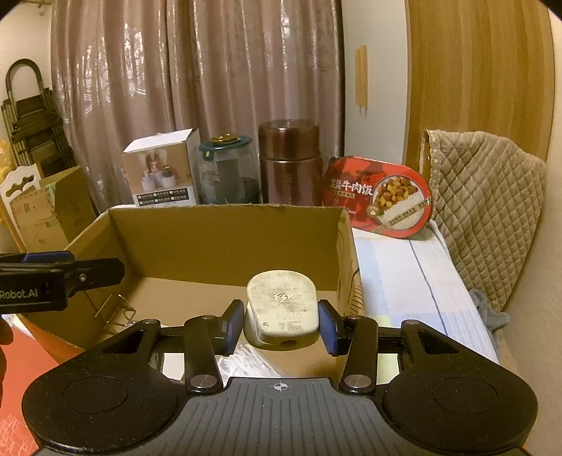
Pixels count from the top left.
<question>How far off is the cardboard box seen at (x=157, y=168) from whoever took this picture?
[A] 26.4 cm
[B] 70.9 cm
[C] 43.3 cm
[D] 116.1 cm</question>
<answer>[C] 43.3 cm</answer>
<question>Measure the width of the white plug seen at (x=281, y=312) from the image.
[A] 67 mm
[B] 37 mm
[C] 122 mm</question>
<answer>[B] 37 mm</answer>
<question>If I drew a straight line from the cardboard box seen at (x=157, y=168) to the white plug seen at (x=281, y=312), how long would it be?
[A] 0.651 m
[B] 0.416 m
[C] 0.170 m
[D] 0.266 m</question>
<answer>[B] 0.416 m</answer>
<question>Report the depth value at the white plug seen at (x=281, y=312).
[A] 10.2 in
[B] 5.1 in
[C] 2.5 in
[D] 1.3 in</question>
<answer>[B] 5.1 in</answer>
